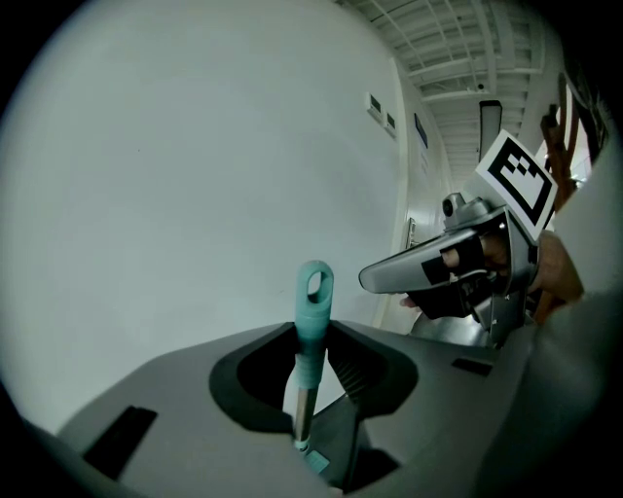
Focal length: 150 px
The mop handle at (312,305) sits 8.8 centimeters from the camera.
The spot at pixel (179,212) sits 15.7 centimeters from the camera.
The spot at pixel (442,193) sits 136.5 centimeters from the camera.
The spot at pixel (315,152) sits 27.6 centimeters from the camera.
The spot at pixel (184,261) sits 16.9 centimeters from the camera.
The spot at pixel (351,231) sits 39.0 centimeters from the camera.
